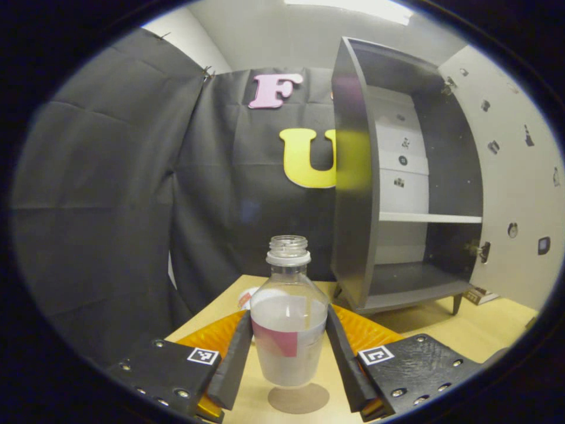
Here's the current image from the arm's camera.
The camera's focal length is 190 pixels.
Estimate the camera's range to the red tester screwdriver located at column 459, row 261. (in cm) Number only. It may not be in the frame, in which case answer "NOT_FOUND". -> NOT_FOUND
Locate a dark grey cabinet and estimate the distance from the camera (cm). It may not be in the frame, in which case answer "NOT_FOUND". -> column 352, row 176, 45 centimetres
Which is the more distant of the point at column 186, row 147 and the point at column 231, row 298? -> point at column 186, row 147
